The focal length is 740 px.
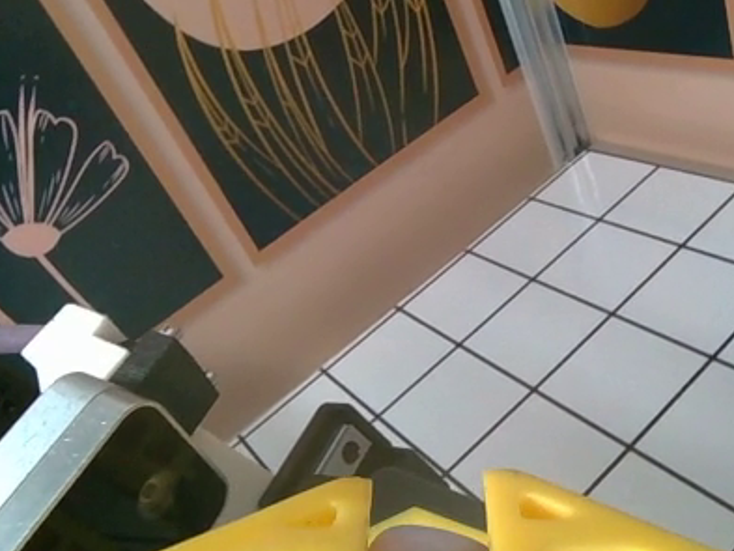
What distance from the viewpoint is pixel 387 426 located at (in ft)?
2.112

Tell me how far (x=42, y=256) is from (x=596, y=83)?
0.603 metres

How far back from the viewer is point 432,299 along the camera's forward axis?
75.3 cm

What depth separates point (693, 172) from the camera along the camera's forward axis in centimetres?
73.5

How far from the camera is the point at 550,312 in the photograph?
2.185ft

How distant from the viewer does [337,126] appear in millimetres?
749

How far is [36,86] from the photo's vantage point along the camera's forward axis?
60.1cm

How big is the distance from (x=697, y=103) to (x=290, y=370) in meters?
0.495

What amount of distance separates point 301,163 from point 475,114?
0.222m

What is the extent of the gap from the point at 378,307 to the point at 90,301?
11.07 inches

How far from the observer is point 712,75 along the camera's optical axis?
0.683 metres

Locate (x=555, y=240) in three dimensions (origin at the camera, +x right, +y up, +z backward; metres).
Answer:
(0.193, 0.036, -0.744)

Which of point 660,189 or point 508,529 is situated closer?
point 508,529

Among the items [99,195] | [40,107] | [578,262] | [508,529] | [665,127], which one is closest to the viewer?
[508,529]

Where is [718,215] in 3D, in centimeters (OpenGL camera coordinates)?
(32.9, 5.6, -66.7)

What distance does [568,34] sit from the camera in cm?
81.0

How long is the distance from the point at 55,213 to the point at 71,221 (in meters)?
0.015

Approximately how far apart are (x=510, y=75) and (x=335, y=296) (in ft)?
1.071

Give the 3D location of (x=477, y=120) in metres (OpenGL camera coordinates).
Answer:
(0.127, 0.178, -0.837)

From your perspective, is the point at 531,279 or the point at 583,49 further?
the point at 583,49

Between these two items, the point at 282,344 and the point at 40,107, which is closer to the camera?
the point at 40,107

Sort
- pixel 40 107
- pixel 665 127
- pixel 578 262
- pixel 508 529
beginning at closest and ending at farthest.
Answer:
pixel 508 529, pixel 40 107, pixel 578 262, pixel 665 127

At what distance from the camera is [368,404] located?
2.220ft
